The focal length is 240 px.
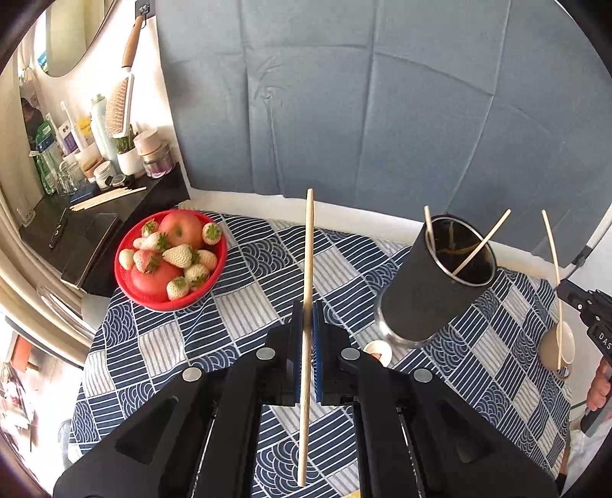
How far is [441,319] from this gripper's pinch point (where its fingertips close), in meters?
0.205

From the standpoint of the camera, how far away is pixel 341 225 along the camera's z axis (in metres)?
0.467

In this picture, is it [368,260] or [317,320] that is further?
[368,260]

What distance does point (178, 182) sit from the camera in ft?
1.592

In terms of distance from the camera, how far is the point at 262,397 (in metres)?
0.062

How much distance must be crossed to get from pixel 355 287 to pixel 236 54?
429 millimetres

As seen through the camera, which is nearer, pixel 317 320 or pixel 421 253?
pixel 317 320

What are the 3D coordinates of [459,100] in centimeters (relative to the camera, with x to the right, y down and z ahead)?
(24.0, -23.1, 25.2)

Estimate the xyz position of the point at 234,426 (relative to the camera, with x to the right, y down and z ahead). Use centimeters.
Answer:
(-1.8, 4.4, 4.5)

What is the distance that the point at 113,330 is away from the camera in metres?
0.277

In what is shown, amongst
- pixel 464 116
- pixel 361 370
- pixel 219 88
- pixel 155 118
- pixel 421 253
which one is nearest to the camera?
pixel 361 370

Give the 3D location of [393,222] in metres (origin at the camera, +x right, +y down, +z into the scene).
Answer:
(0.186, -0.055, 0.471)

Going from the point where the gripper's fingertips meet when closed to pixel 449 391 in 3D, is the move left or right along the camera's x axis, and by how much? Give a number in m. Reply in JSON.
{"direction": "right", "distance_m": 0.046}

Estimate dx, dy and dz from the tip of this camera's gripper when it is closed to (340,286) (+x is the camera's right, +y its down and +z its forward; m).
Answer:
(0.057, 0.024, 0.238)

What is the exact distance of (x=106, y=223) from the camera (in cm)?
33.4

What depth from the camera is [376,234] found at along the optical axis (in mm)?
472

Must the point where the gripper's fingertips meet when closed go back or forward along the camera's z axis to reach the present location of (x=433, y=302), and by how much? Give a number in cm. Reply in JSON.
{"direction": "forward", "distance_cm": 9.5}

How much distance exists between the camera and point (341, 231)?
0.457 metres

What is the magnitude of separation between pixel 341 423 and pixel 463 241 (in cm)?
27.9

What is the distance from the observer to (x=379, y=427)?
46 millimetres

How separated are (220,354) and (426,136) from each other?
457 millimetres

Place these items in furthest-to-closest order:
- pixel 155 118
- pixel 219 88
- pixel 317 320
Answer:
pixel 155 118 → pixel 219 88 → pixel 317 320

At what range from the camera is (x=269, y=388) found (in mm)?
66

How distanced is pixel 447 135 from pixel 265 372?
1.348ft

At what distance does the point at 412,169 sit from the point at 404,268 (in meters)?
0.211

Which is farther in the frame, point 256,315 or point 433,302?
point 256,315

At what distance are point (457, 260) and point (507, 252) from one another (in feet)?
1.177
